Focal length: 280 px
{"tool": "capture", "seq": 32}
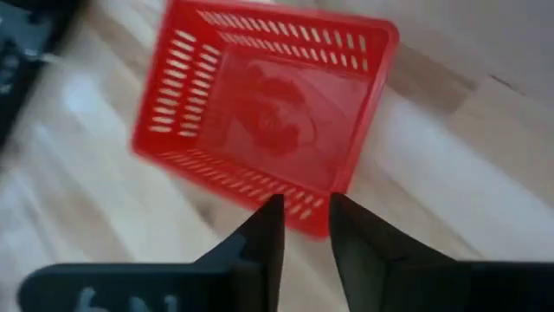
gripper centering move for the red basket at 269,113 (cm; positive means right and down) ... [-1.8, -1.0]
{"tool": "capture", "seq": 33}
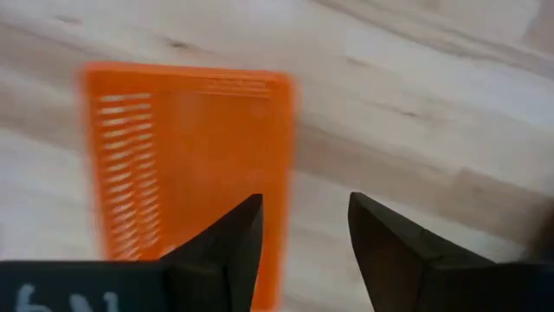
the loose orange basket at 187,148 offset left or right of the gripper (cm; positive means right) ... -7.8
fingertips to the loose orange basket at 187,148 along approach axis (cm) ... 10.1
